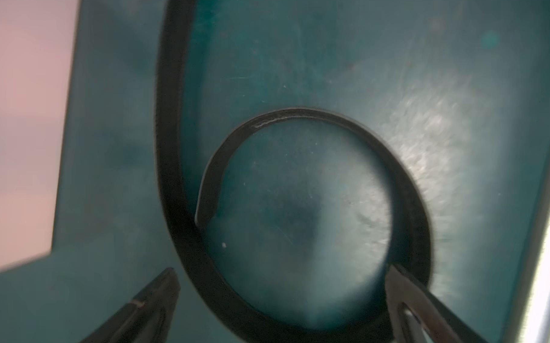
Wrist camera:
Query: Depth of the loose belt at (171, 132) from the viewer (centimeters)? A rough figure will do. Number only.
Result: 19
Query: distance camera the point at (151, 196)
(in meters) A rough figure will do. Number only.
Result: 0.20
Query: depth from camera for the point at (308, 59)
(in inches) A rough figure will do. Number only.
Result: 7
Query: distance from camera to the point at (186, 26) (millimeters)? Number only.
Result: 186
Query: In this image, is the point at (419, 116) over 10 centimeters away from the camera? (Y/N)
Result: Y
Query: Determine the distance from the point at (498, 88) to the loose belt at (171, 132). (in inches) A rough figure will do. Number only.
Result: 10
